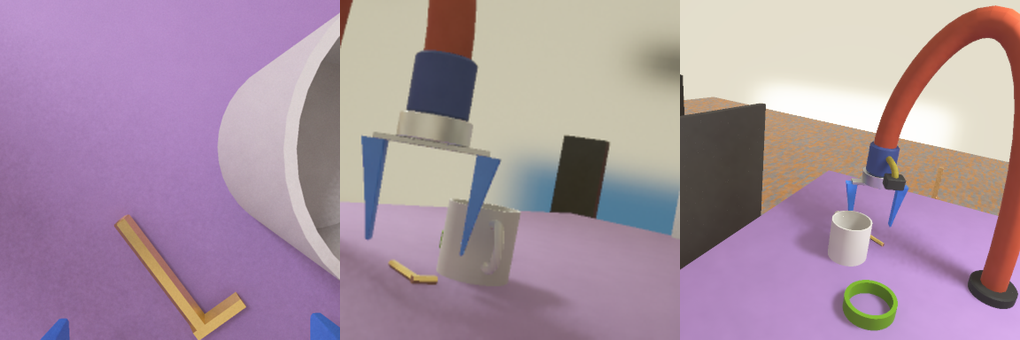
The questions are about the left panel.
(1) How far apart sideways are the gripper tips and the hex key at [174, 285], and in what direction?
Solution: For the hex key at [174, 285]: 0.5 centimetres to the left.
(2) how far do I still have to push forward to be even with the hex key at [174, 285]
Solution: Roughly 2.5 centimetres ahead of the tips.
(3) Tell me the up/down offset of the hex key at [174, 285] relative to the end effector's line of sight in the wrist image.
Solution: Jog 0.9 centimetres up.
